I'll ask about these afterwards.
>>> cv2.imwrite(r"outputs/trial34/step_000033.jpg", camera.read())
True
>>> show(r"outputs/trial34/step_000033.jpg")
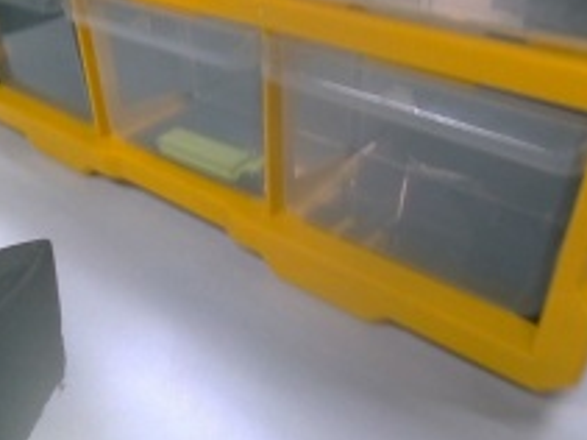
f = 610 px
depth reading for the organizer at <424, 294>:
22.5 cm
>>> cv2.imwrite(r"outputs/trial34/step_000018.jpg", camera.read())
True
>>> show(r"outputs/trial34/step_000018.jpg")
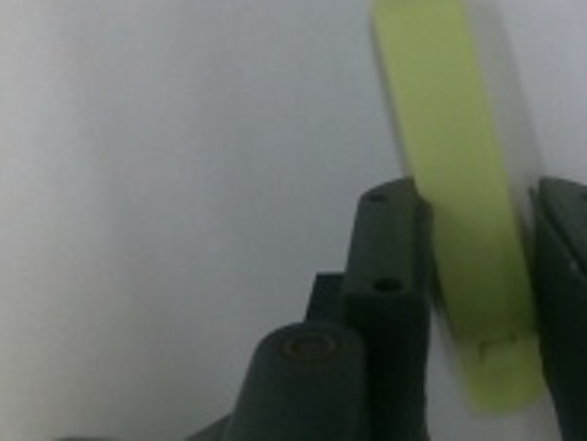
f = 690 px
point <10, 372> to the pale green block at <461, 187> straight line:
8.8 cm
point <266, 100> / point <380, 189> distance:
3.1 cm
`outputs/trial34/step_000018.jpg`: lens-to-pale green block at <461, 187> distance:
8.9 cm
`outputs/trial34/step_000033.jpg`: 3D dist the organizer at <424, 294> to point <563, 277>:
5.5 cm
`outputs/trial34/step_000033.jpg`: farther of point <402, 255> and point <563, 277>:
point <402, 255>
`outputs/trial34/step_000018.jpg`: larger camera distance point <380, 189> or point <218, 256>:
point <218, 256>
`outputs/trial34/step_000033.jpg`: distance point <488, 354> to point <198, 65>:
16.7 cm
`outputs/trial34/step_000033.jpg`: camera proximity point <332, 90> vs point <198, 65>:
point <332, 90>
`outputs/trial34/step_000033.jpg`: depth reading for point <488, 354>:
21.2 cm
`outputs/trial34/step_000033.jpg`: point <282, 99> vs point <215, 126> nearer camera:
point <282, 99>
